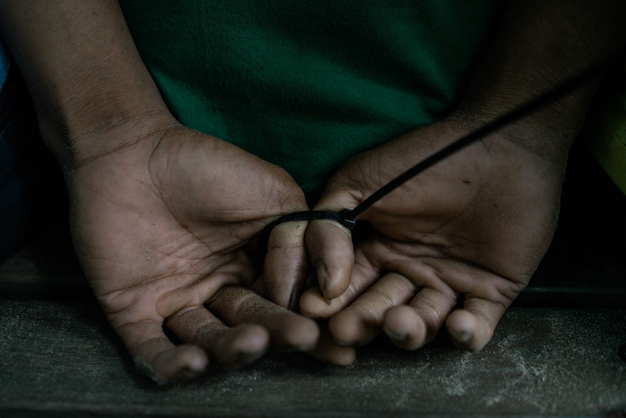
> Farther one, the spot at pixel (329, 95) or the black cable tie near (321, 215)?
The spot at pixel (329, 95), I'd say.
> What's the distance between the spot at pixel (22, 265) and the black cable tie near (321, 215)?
18.6 centimetres
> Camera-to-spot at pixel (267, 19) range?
Close to 23.7 centimetres.
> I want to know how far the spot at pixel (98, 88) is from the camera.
Around 23.7 centimetres.
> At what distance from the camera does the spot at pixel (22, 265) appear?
Roughly 26.9 centimetres from the viewpoint.
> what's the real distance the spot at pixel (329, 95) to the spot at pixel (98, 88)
Estimated: 12.1 centimetres.
